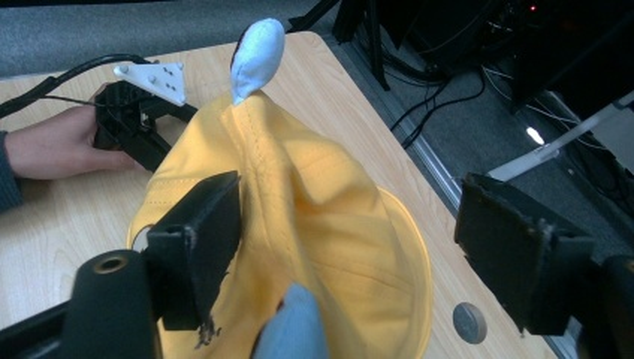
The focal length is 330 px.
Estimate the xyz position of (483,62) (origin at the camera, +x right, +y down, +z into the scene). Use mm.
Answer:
(897, -628, 1732)

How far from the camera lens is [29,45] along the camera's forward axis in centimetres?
112.3

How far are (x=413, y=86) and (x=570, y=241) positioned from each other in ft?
5.380

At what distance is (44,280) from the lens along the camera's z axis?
0.326 metres

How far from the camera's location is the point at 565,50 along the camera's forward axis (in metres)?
1.304

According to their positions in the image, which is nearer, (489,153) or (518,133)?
(489,153)

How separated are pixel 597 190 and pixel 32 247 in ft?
6.628

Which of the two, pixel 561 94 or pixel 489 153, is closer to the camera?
pixel 489 153

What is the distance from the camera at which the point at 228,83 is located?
50.9 cm

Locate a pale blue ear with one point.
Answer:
(256, 56)

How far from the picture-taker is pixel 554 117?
1.621 meters

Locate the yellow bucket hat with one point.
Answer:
[314,225]

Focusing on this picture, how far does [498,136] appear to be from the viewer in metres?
1.555

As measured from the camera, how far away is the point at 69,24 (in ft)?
3.924

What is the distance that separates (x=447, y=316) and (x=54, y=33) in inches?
59.62

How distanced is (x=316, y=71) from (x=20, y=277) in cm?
48.5

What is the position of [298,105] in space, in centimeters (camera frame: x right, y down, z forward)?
(-2.9, -11.9, 52.5)

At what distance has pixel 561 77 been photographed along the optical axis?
49.28 inches

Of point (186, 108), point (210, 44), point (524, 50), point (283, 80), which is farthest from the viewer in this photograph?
point (524, 50)
